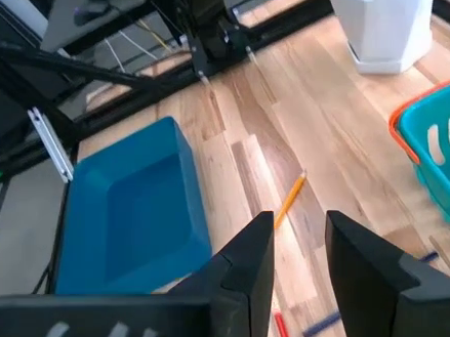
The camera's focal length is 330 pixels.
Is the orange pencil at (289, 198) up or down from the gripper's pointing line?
Shift down.

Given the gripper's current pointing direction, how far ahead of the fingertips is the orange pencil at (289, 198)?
It's 30.5 cm.

